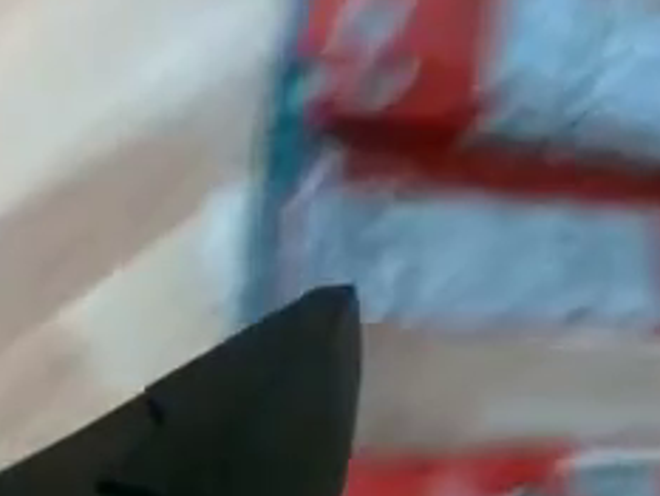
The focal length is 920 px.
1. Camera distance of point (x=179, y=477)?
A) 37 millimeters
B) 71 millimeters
B)
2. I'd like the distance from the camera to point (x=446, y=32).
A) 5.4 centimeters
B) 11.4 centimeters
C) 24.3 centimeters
C)
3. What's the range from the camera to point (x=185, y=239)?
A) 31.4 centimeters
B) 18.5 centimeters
A)
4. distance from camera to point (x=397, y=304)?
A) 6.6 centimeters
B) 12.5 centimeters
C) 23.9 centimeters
C)
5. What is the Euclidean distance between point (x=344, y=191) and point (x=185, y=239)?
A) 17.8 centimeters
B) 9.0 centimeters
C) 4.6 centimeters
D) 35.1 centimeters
B)
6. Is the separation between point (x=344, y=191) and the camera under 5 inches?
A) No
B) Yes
A)
